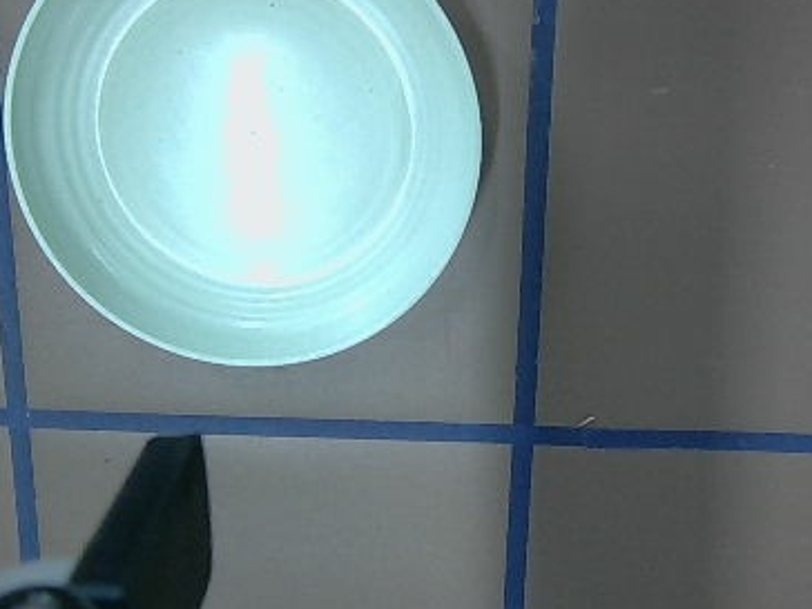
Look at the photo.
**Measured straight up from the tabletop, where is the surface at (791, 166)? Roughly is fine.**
0 cm

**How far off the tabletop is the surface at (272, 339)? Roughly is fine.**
2 cm

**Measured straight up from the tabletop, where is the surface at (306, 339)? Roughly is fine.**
2 cm

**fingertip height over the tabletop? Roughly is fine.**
30 cm

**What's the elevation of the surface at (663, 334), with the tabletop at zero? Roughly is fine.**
0 cm

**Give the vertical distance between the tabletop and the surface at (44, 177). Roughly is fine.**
2 cm

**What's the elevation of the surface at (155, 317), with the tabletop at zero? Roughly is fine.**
2 cm

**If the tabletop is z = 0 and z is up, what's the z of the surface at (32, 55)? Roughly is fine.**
2 cm

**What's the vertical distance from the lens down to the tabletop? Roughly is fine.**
44 cm

